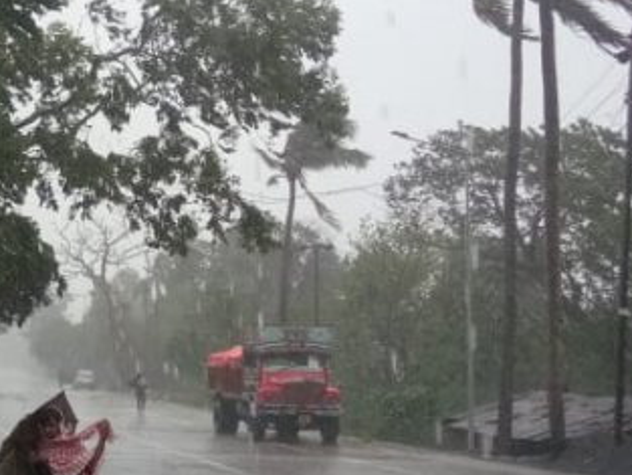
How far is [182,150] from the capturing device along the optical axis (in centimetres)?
2619

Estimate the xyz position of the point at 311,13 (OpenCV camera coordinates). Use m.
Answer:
(-0.08, -3.71, 26.64)

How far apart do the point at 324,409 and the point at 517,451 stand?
501cm

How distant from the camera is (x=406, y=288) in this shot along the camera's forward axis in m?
53.1

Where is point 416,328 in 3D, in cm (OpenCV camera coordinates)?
(329, 300, 5296)

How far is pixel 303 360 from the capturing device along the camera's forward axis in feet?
131

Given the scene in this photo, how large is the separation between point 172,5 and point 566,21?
10927 mm

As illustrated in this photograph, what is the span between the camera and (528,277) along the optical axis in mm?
51240

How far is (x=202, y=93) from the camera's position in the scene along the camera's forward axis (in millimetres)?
26397

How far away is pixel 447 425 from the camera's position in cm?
4240

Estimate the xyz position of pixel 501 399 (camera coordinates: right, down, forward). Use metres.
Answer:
(4.13, 3.63, 36.20)

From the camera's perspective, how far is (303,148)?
57810 mm

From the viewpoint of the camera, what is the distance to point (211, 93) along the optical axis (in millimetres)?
26412

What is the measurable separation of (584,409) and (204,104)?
54.4ft

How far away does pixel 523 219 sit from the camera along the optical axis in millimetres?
54228

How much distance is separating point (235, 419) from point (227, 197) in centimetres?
1797
